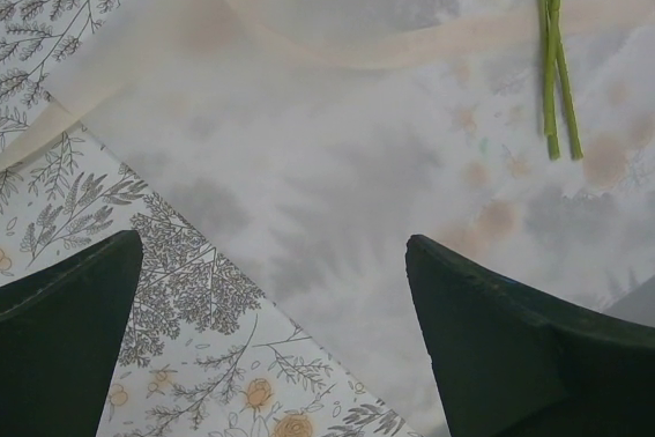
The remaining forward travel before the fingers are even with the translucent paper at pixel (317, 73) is 17.6 centimetres.
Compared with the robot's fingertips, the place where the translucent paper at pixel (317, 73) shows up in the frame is higher.
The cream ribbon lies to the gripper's right.
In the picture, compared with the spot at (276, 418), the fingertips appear higher.
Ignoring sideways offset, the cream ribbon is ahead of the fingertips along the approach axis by 21.4 centimetres.
